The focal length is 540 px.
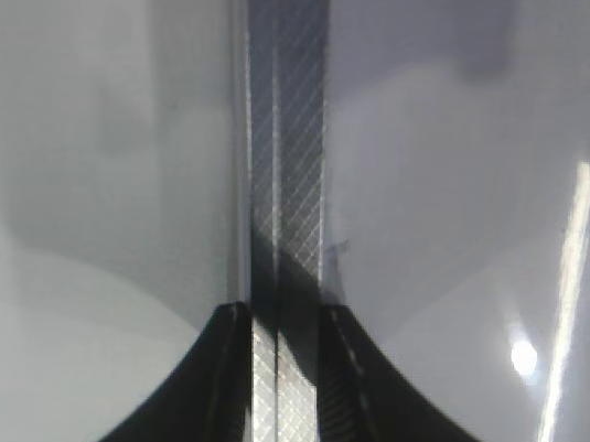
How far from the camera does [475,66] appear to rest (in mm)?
121

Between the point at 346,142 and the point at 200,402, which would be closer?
the point at 200,402

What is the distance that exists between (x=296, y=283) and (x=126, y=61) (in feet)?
0.199

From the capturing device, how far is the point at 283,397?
135 millimetres

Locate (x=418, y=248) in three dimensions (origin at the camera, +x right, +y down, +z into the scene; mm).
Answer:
(30, 7, 134)

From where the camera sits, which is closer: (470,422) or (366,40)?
(366,40)

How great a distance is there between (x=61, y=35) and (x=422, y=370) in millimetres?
117

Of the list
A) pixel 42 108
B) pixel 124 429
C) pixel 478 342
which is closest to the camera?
pixel 124 429

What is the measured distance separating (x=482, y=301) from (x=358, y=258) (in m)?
0.037

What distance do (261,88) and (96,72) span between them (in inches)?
1.32

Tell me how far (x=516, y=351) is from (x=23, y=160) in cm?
13.1

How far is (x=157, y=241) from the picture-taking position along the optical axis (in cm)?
12.4

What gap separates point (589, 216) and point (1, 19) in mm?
140

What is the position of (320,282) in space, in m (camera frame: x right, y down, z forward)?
(0.006, 0.014, 0.127)

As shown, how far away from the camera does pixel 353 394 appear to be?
0.084m

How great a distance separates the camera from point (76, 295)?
0.401ft

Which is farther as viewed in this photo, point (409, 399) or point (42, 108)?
point (42, 108)

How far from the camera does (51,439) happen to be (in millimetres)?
133

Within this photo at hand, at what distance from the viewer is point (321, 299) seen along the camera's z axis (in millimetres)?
128

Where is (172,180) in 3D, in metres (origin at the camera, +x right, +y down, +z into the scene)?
(-0.027, -0.009, 0.120)

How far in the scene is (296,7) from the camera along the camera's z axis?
10.6 cm

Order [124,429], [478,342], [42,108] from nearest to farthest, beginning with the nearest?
[124,429] < [42,108] < [478,342]

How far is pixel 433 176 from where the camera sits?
0.421 feet
